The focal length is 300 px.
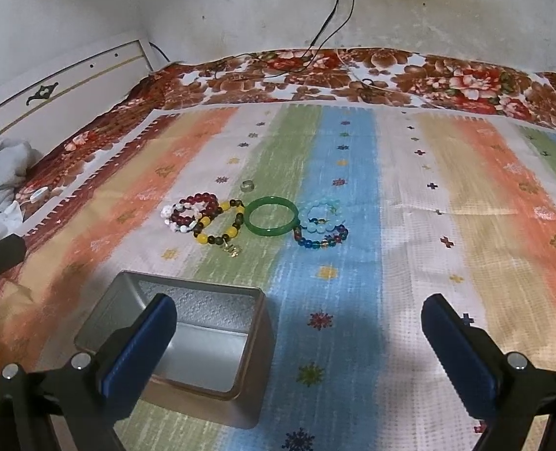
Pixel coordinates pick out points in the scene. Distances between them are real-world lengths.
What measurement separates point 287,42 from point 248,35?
6.57 inches

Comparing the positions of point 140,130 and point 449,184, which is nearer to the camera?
point 449,184

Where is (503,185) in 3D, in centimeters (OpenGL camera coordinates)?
(36.7, 6.3, -38.6)

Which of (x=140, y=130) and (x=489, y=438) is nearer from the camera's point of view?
(x=489, y=438)

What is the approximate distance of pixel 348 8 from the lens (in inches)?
33.61

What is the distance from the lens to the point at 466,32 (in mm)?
747

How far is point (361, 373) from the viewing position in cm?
21.8

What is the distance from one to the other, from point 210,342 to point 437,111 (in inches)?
28.49

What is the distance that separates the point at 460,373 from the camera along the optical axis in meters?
0.069

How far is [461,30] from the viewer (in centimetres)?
75.2

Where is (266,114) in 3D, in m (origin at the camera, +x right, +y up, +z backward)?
(-0.032, 0.268, -0.691)

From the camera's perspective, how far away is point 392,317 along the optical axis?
0.256 metres

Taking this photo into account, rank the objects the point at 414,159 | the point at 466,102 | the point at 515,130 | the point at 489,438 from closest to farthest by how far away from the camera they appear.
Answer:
the point at 489,438 < the point at 414,159 < the point at 515,130 < the point at 466,102

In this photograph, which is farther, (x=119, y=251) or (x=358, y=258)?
(x=119, y=251)

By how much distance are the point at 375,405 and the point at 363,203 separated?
0.879 feet

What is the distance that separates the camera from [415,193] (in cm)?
39.7

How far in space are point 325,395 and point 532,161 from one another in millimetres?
592

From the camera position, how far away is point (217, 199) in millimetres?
447

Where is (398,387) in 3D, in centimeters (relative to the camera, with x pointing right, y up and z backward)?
(9.3, -13.2, -20.1)

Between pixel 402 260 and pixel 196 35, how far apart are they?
126.9cm

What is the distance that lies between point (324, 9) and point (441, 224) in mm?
961

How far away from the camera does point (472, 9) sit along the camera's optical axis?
0.682m

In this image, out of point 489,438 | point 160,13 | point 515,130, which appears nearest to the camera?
point 489,438
